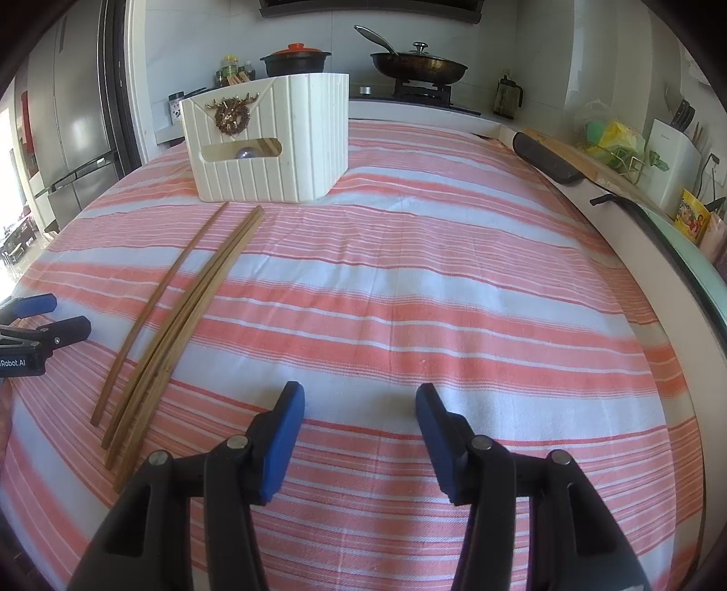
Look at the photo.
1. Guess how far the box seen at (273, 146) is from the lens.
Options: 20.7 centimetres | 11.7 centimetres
20.7 centimetres
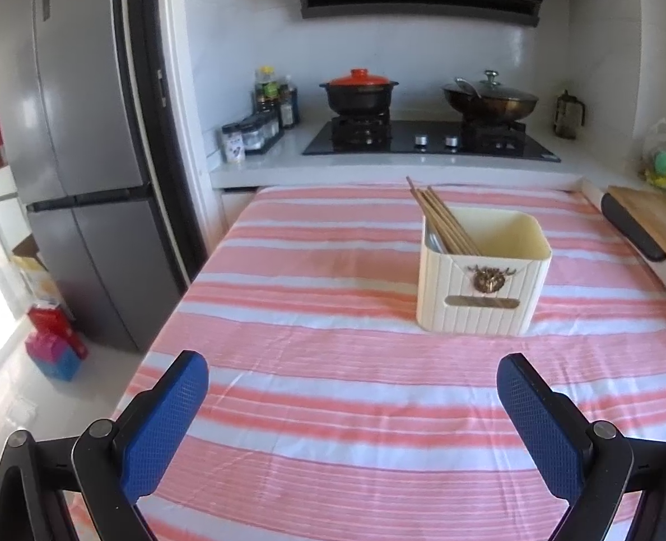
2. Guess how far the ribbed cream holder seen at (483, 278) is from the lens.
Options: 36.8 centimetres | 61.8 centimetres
36.8 centimetres
